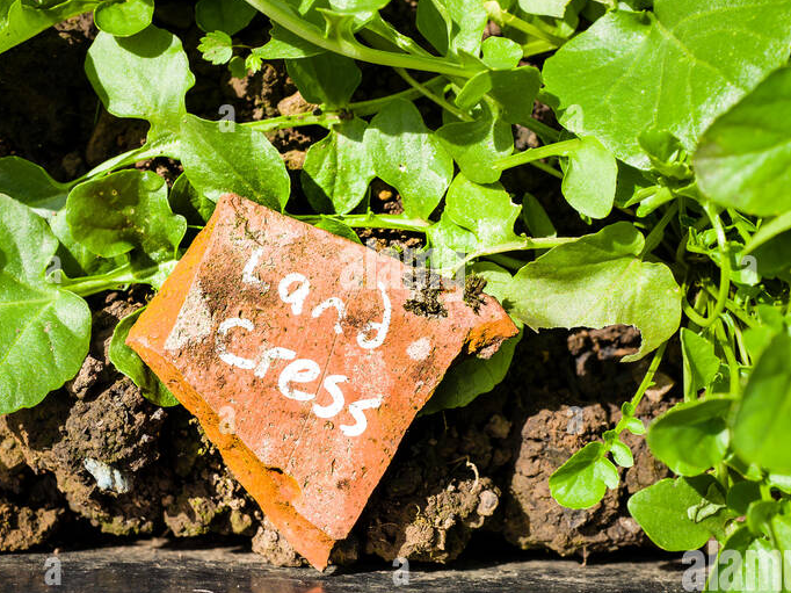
[request] Before I do anything, I need to know how wide the broken clay shard located at (305, 361) is. (Unit: centimetres) Answer in a sentence.
[reply] To grasp the broken clay shard located at (305, 361), the gripper must open about 5.3 centimeters.
